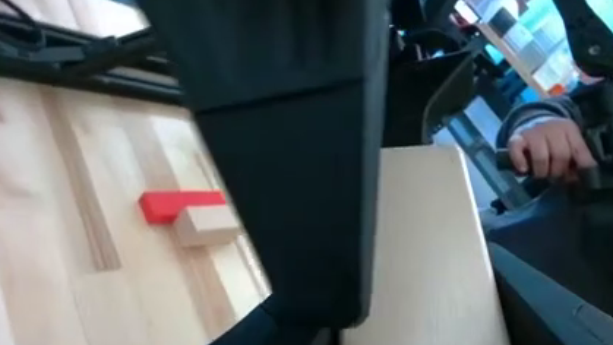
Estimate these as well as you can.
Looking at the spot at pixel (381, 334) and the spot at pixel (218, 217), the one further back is the spot at pixel (218, 217).
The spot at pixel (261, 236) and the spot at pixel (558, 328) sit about five centimetres from each other.
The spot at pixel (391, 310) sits eight centimetres from the camera.
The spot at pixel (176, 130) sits fifty-eight centimetres from the camera.
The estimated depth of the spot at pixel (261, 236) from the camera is seven centimetres.
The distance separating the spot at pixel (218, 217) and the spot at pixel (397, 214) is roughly forty centimetres.
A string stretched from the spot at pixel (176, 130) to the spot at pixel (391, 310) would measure fifty-three centimetres.
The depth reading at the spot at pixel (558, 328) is six centimetres.
